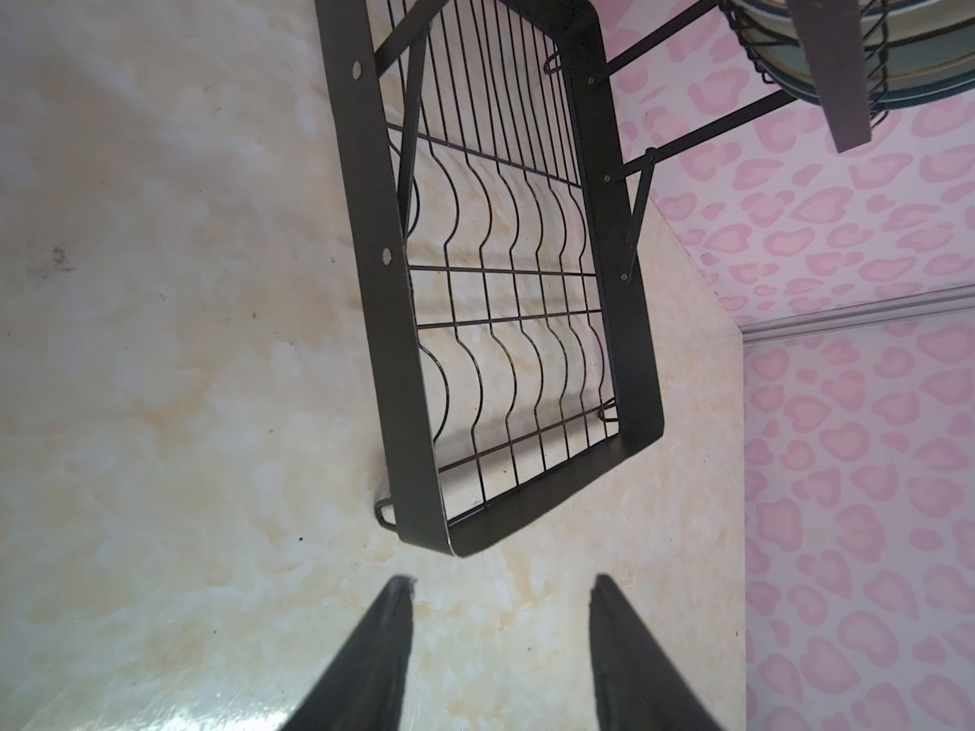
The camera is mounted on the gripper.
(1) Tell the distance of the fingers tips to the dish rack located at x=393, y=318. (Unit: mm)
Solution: ~154 millimeters
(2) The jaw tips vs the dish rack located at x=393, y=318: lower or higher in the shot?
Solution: lower
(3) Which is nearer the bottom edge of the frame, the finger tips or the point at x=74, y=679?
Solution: the point at x=74, y=679
